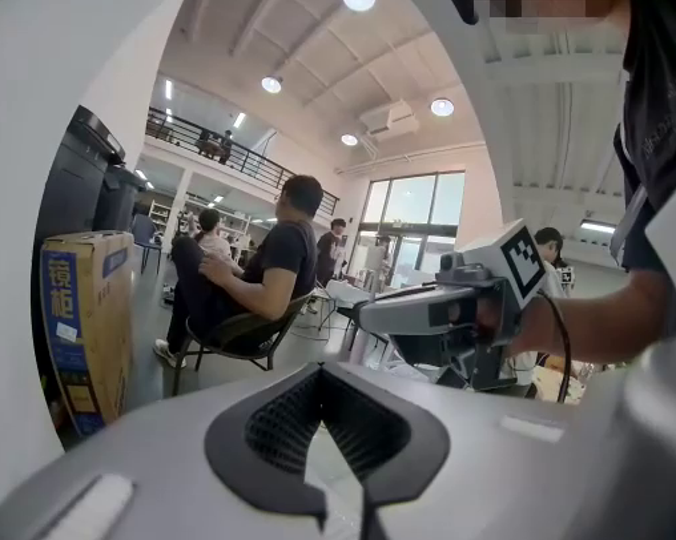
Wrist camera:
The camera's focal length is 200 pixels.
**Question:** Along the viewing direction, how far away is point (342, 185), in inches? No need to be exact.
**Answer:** 292

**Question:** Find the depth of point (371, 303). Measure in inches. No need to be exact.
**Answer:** 7

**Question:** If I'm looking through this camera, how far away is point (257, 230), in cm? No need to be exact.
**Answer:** 597

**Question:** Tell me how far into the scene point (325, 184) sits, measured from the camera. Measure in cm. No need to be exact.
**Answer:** 687

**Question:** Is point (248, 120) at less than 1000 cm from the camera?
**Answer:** Yes.

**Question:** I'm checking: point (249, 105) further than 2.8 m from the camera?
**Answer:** Yes.

